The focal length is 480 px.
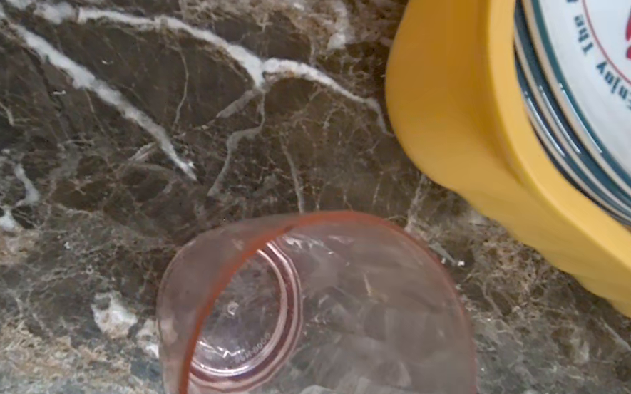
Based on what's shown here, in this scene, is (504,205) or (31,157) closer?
(31,157)

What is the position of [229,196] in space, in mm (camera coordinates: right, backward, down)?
(-34, -181, 0)

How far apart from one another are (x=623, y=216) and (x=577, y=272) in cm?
2.6

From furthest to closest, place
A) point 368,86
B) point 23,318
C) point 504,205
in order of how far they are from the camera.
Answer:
point 368,86
point 504,205
point 23,318

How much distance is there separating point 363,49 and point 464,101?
0.224 ft

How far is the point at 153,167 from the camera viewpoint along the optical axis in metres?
0.17

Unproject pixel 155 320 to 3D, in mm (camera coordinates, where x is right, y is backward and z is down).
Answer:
(-58, -168, 42)

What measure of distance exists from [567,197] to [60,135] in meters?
0.15

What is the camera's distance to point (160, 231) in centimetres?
16.9

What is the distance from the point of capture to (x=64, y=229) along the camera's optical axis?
15.2 cm

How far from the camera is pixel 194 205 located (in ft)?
0.57

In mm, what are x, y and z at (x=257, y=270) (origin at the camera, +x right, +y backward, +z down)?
(-24, -187, 26)

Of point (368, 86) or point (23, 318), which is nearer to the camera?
point (23, 318)

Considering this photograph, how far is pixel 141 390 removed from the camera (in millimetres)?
166

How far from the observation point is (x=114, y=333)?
161 millimetres

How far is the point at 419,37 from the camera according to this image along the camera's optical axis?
0.18m

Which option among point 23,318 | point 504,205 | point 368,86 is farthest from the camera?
point 368,86

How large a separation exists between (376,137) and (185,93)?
0.08m

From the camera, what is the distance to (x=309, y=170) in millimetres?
198

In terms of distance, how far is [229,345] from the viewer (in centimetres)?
18.2

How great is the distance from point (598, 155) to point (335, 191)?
0.09m

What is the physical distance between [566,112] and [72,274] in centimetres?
18.0
